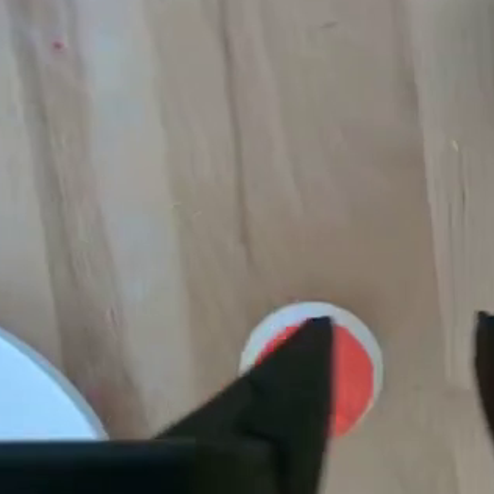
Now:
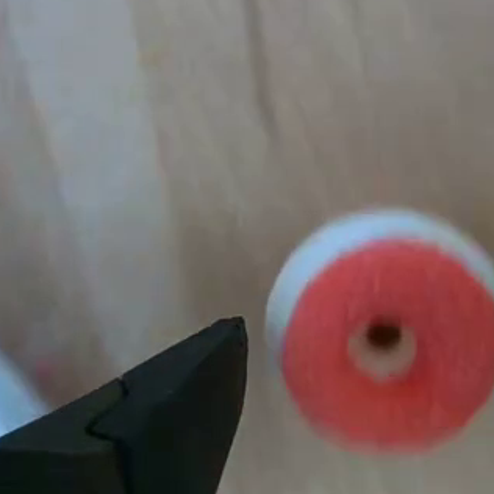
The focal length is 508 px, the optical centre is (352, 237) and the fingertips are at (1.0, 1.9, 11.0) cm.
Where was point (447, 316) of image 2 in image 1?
[342, 363]
